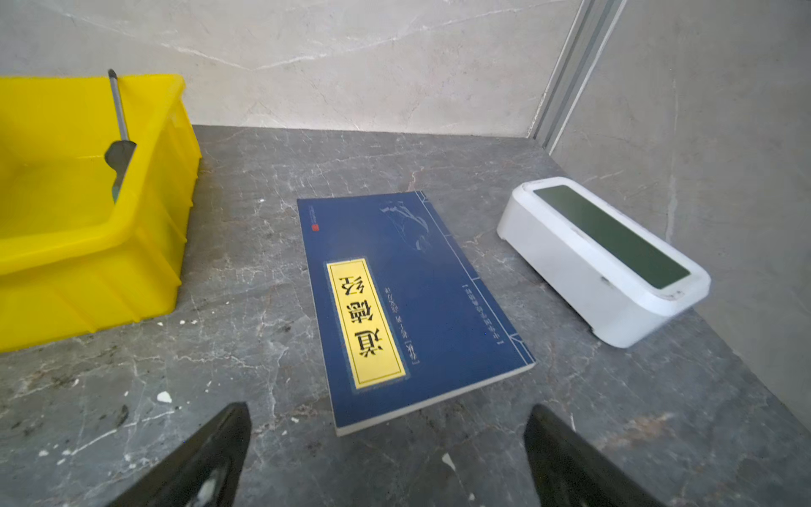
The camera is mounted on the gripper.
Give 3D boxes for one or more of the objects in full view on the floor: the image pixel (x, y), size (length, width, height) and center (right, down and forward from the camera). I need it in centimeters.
- blue book: [406, 323]; [18.2, 12.8, 1.5]; [-0.8, 1.7, 22.6] cm

